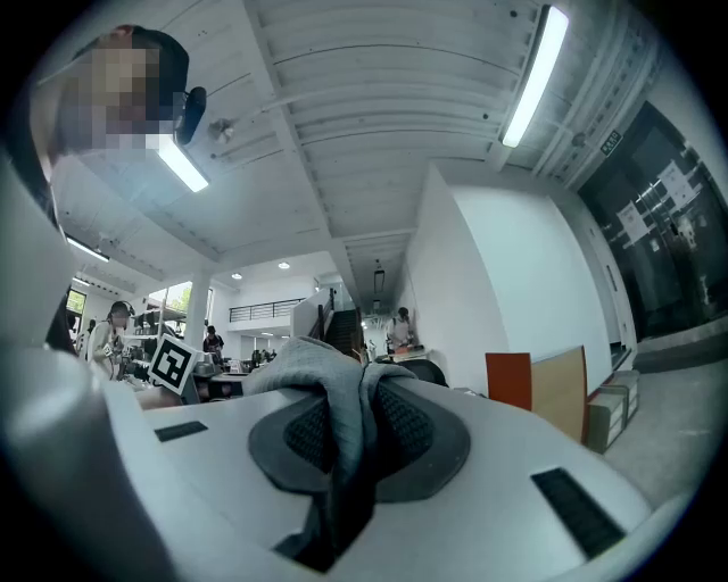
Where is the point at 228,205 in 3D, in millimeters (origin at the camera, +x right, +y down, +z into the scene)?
(-1643, -1041, 1669)

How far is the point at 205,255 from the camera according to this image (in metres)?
2.201

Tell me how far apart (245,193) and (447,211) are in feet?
7.157

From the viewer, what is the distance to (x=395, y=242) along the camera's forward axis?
2.983 metres

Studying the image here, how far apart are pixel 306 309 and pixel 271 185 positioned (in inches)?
158.68

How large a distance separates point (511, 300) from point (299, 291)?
7782 mm

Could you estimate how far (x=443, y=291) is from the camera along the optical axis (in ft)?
6.008

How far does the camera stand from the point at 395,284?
502.4 centimetres

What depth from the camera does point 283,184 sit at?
5.296 ft

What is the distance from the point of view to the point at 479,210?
120.7cm

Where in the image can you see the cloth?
[347, 433]

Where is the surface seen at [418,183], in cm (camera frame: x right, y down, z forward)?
(67.6, -127.1, 180.7)

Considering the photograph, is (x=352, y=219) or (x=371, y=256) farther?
(x=371, y=256)

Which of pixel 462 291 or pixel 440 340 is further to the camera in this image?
pixel 440 340

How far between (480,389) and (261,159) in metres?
2.883

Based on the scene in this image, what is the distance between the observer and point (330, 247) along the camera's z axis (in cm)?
256.8

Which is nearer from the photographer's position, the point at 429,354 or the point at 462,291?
the point at 462,291

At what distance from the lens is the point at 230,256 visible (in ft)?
8.113
